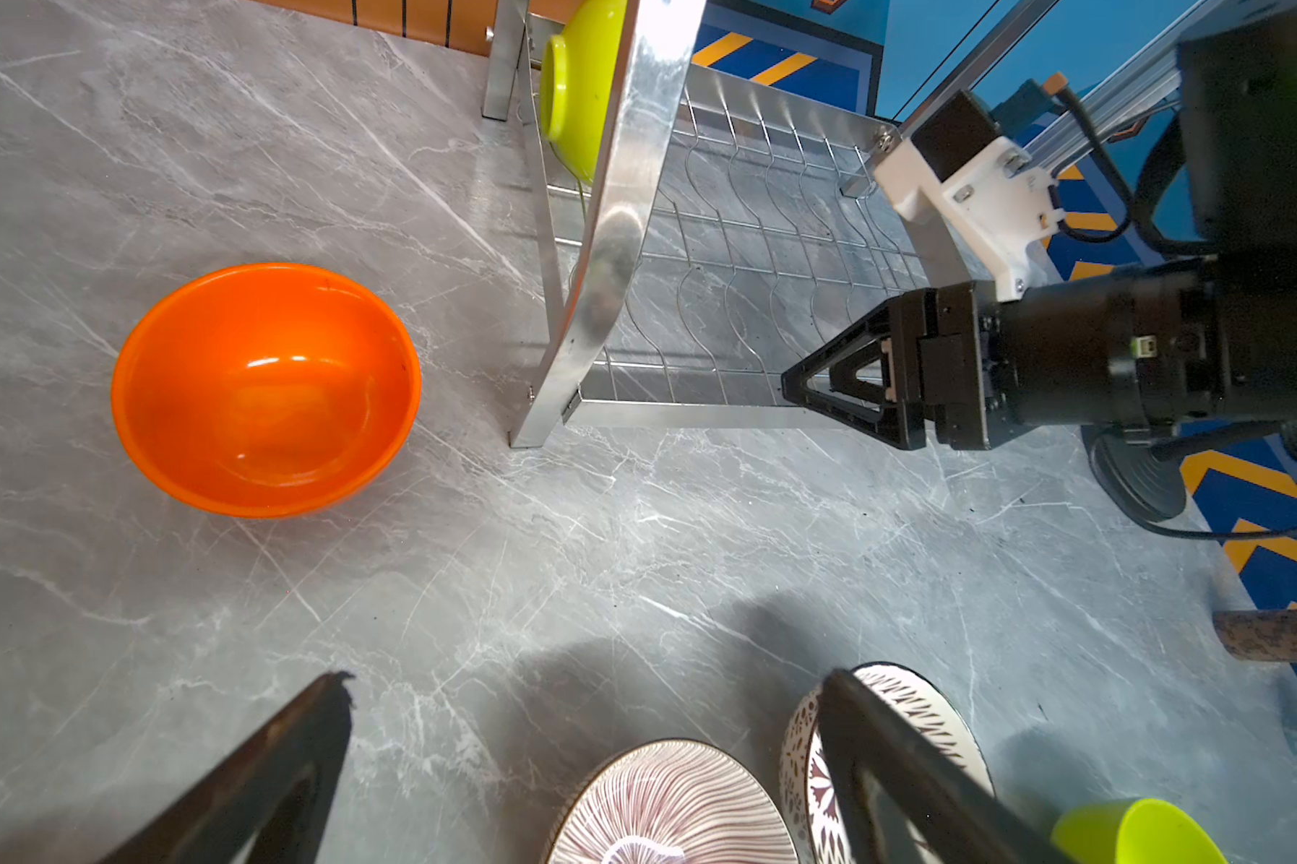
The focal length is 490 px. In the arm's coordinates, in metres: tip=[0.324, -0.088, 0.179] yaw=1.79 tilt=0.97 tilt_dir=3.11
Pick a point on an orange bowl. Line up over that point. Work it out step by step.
Orange bowl: at (268, 368)
Spot straight below the gripper: (476, 686)
Gap right in the image ~ -0.114 m
Gap up in the image ~ 0.128 m
Image right, in the arm's axes = (cos(yaw), sin(yaw)) = (cos(1.79), sin(1.79)) = (-0.217, 0.976)
Image up, in the arm's axes = (-sin(yaw), cos(yaw)) = (-0.976, -0.217)
Move = gap right * image right + gap up * image up = -0.114 * (-0.217, 0.976) + 0.128 * (-0.976, -0.217) = (-0.100, -0.139) m
New position = tip + move = (0.324, -0.088) + (-0.100, -0.139) = (0.224, -0.227) m
Length of the move = sqrt((-0.100)**2 + (-0.139)**2) = 0.171 m
Lined up already (within 0.02 m)? 0.171 >= 0.02, so no
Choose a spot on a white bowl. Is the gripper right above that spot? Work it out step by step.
White bowl: at (909, 693)
Spot straight below the gripper: (476, 686)
Gap right in the image ~ 0.216 m
Gap up in the image ~ -0.005 m
Image right, in the arm's axes = (cos(yaw), sin(yaw)) = (cos(1.79), sin(1.79)) = (-0.217, 0.976)
Image up, in the arm's axes = (-sin(yaw), cos(yaw)) = (-0.976, -0.217)
Move = gap right * image right + gap up * image up = 0.216 * (-0.217, 0.976) + (-0.005) * (-0.976, -0.217) = (-0.042, 0.212) m
New position = tip + move = (0.324, -0.088) + (-0.042, 0.212) = (0.282, 0.124) m
Length of the move = sqrt((-0.042)**2 + 0.212**2) = 0.216 m
Lined up (within 0.02 m)? 0.216 >= 0.02, so no
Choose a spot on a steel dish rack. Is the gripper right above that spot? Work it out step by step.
Steel dish rack: at (716, 260)
Spot straight below the gripper: (476, 686)
Gap right in the image ~ 0.170 m
Gap up in the image ~ 0.298 m
Image right, in the arm's axes = (cos(yaw), sin(yaw)) = (cos(1.79), sin(1.79)) = (-0.217, 0.976)
Image up, in the arm's axes = (-sin(yaw), cos(yaw)) = (-0.976, -0.217)
Move = gap right * image right + gap up * image up = 0.170 * (-0.217, 0.976) + 0.298 * (-0.976, -0.217) = (-0.328, 0.101) m
New position = tip + move = (0.324, -0.088) + (-0.328, 0.101) = (-0.004, 0.013) m
Length of the move = sqrt((-0.328)**2 + 0.101**2) = 0.343 m
Lined up (within 0.02 m)? 0.343 >= 0.02, so no
